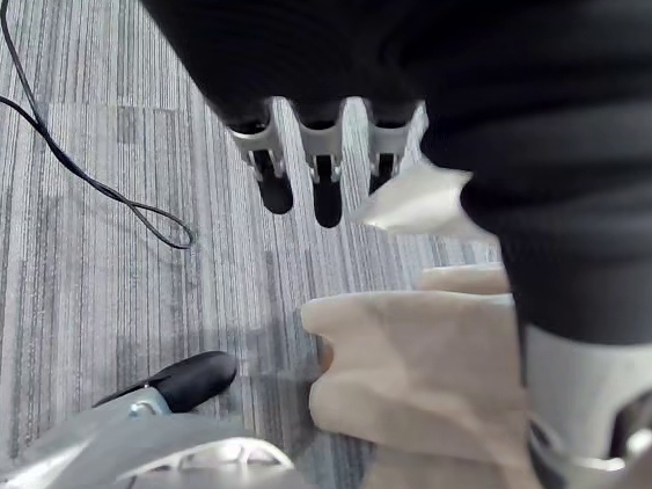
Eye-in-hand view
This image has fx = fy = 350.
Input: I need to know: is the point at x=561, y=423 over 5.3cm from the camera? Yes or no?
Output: Yes.
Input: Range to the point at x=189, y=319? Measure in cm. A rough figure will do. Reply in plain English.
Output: I'd say 58cm.
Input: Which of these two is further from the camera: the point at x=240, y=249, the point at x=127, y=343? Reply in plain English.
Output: The point at x=240, y=249 is more distant.
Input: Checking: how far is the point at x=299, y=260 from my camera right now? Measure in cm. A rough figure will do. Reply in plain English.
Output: The camera is 66cm from the point at x=299, y=260.
